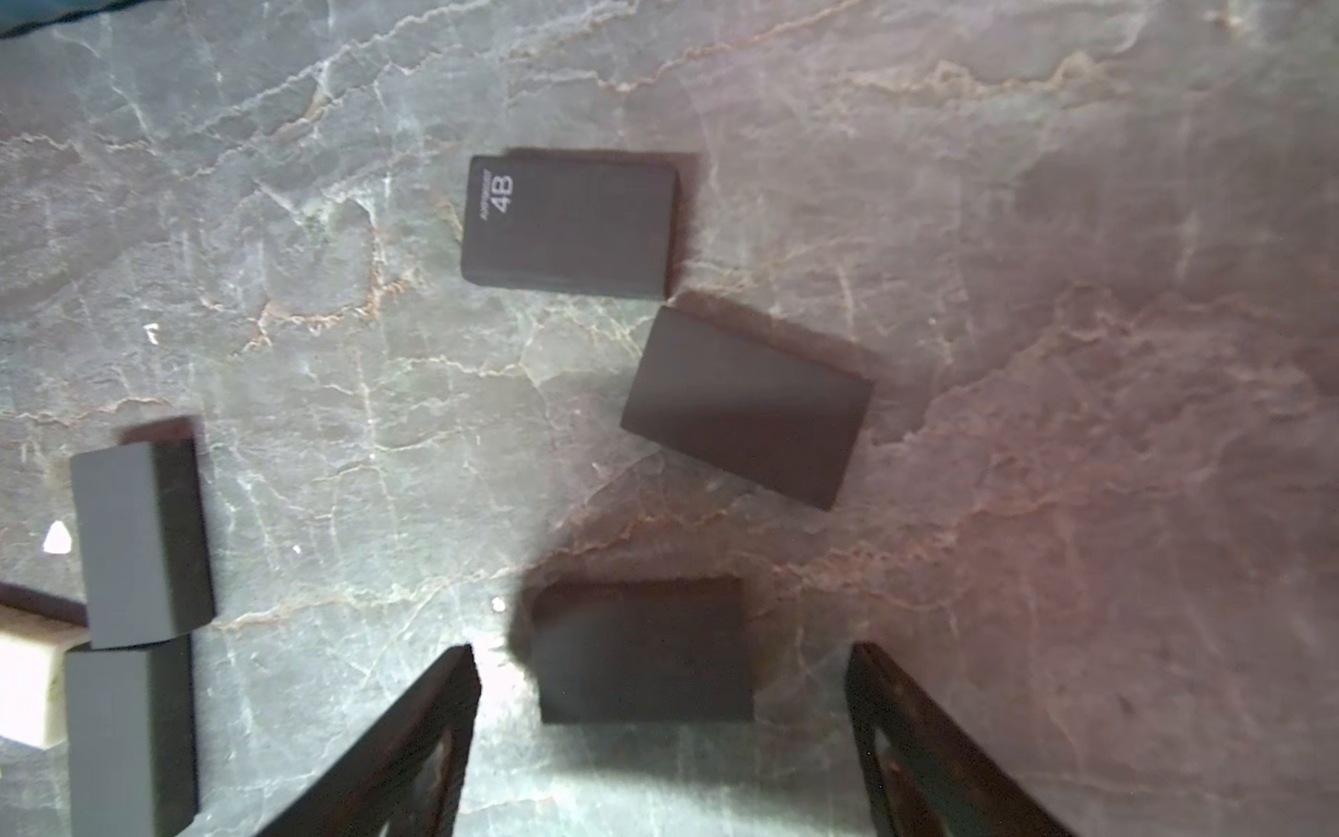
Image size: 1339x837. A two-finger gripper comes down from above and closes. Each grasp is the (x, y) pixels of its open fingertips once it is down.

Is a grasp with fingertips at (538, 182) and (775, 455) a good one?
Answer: No

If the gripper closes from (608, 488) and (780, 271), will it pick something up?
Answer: Yes

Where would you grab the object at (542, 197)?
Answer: [[637, 126], [667, 503]]

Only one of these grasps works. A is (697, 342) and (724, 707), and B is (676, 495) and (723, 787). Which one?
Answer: B

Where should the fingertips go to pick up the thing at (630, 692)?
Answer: [[635, 527], [653, 762]]

